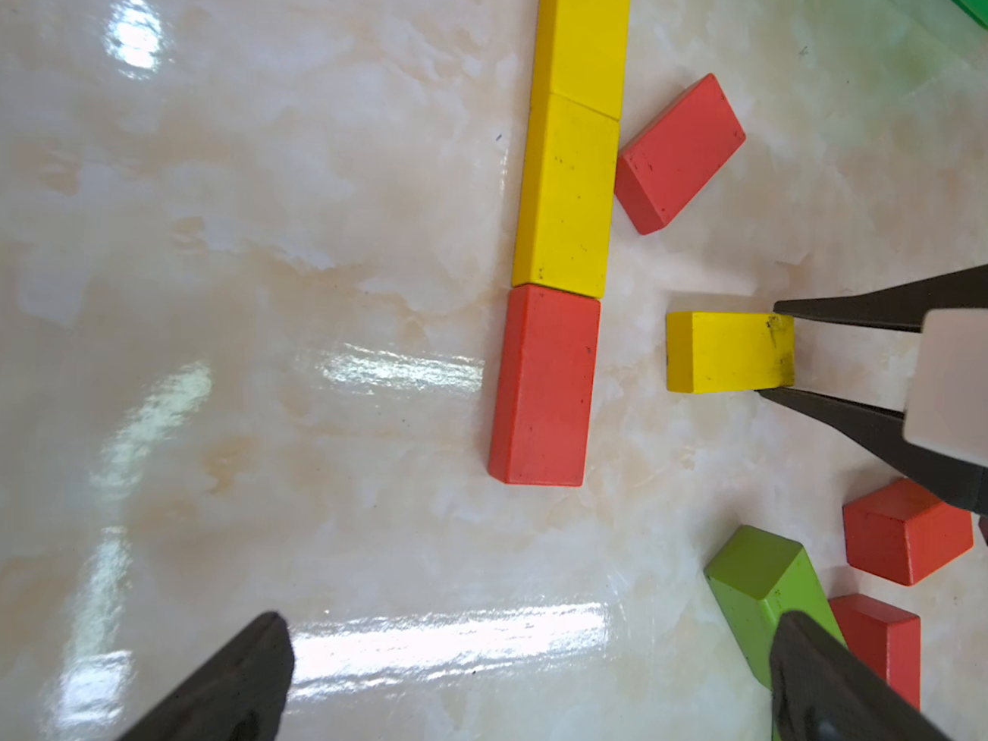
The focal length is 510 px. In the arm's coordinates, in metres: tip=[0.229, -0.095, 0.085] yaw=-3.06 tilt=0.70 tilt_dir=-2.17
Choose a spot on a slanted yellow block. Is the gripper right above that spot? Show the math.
Slanted yellow block: at (729, 351)
Going straight down, the gripper lands at: (428, 531)
Error right in the image ≈ 0.114 m
Error up in the image ≈ 0.054 m
Image right, in the arm's axes = (cos(yaw), sin(yaw)) = (cos(-3.06), sin(-3.06)) = (-0.997, -0.082)
Image up, in the arm's axes = (-sin(yaw), cos(yaw)) = (0.082, -0.997)
Move = error right · image right + error up · image up = 0.114 · (-0.997, -0.082) + 0.054 · (0.082, -0.997) = (-0.109, -0.063) m
Target = tip + move = (0.229, -0.095) + (-0.109, -0.063) = (0.120, -0.158) m
Distance to move = √((-0.109)² + (-0.063)²) = 0.126 m
Lined up (within 0.02 m)? 0.126 ≥ 0.02, so no
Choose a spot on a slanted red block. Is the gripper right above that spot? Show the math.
Slanted red block: at (906, 535)
Going straight down, the gripper lands at: (428, 531)
Error right in the image ≈ 0.211 m
Error up in the image ≈ -0.022 m
Image right, in the arm's axes = (cos(yaw), sin(yaw)) = (cos(-3.06), sin(-3.06)) = (-0.997, -0.082)
Image up, in the arm's axes = (-sin(yaw), cos(yaw)) = (0.082, -0.997)
Move = error right · image right + error up · image up = 0.211 · (-0.997, -0.082) + (-0.022) · (0.082, -0.997) = (-0.212, 0.005) m
Target = tip + move = (0.229, -0.095) + (-0.212, 0.005) = (0.017, -0.090) m
Distance to move = √((-0.212)² + 0.005²) = 0.212 m
Lined up (within 0.02 m)? 0.212 ≥ 0.02, so no
